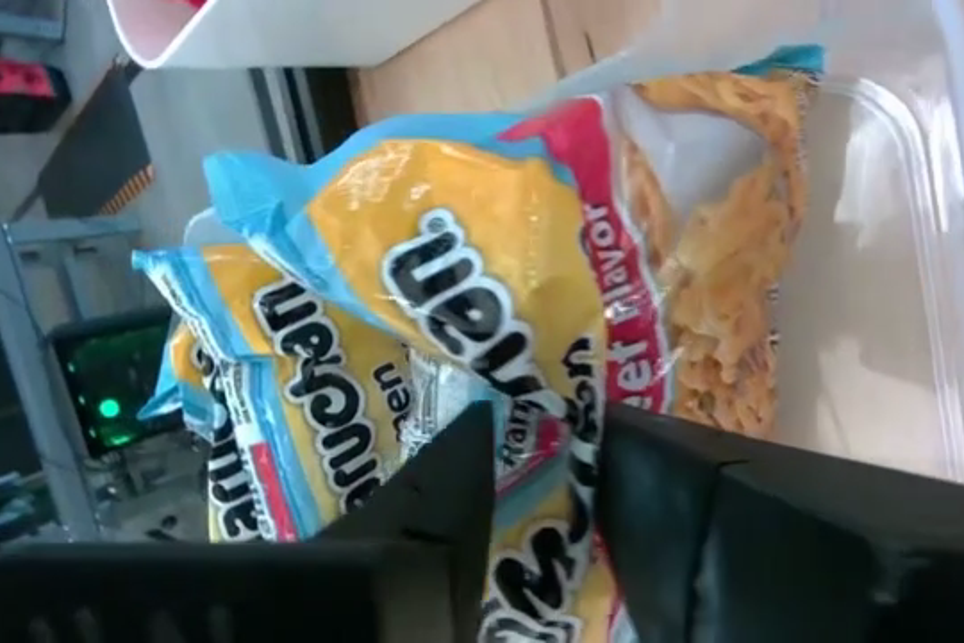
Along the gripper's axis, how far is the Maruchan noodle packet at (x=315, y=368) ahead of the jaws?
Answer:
Close to 0.026 m.
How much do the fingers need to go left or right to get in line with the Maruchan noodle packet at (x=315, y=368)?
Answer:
About 0.048 m to the left.
